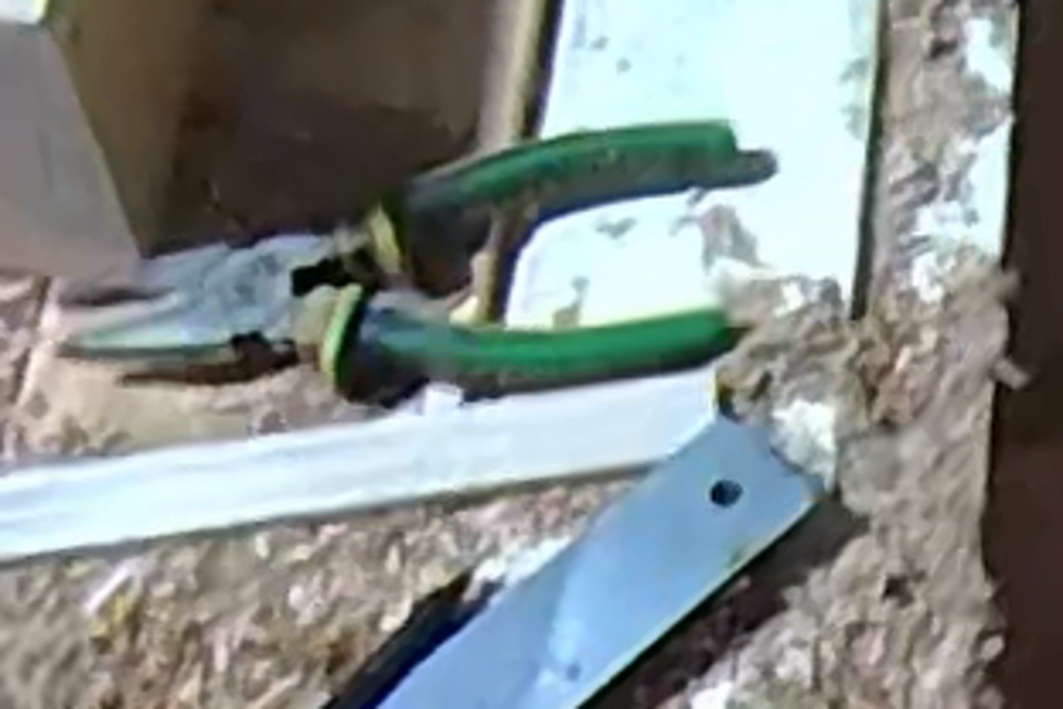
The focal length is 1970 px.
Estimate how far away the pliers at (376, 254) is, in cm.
51.9
